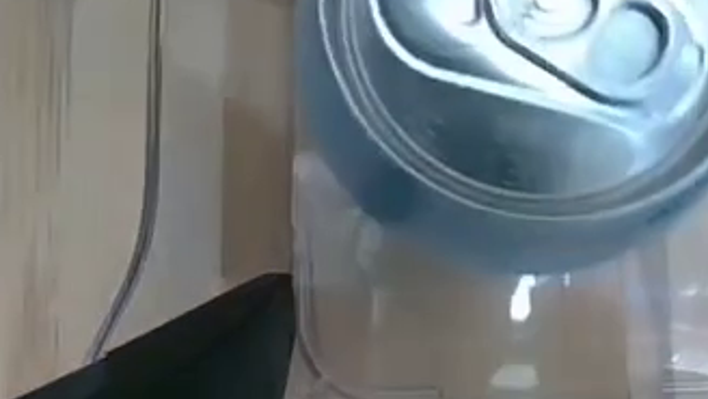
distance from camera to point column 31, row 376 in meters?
0.211 m

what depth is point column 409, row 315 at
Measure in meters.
0.202 m

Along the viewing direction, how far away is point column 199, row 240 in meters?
0.210 m

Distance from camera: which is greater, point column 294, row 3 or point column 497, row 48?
Point column 294, row 3

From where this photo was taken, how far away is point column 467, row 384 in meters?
0.198 m

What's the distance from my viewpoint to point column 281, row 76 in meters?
0.213 m

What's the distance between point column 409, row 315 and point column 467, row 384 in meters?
0.026 m

